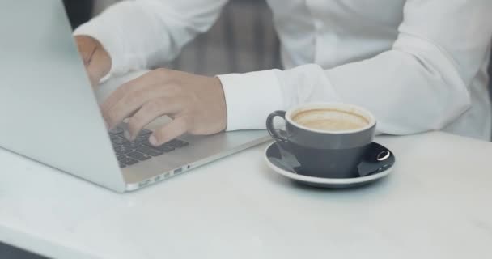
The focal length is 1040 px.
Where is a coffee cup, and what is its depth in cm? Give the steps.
Pixel: (325, 137)
Endpoints: (268, 130), (371, 142)
Size in pixels = √((371 − 268)² + (142 − 130)²) = 104 px
True size ≈ 11.5 cm
Distance = focal length × true size ÷ size in pixels = 1040 × 11.5 ÷ 104 = 115.0 cm
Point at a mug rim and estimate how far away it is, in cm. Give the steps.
Pixel: (332, 106)
Endpoints: (286, 113), (375, 118)
Size in pixels = √((375 − 286)² + (118 − 113)²) = 89 px
True size ≈ 10.2 cm
Distance = focal length × true size ÷ size in pixels = 1040 × 10.2 ÷ 89 = 119.2 cm
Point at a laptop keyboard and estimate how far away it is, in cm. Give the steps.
Pixel: (139, 147)
Endpoints: (112, 146), (187, 145)
Size in pixels = √((187 − 112)² + (146 − 145)²) = 75 px
True size ≈ 8.8 cm
Distance = focal length × true size ÷ size in pixels = 1040 × 8.8 ÷ 75 = 122.0 cm
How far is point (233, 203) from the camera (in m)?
1.12
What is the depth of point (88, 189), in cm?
114.9
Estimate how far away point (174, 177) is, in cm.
118.9
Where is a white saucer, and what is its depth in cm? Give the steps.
Pixel: (290, 163)
Endpoints: (266, 162), (386, 175)
Size in pixels = √((386 − 266)² + (175 − 162)²) = 121 px
True size ≈ 13.6 cm
Distance = focal length × true size ÷ size in pixels = 1040 × 13.6 ÷ 121 = 116.9 cm
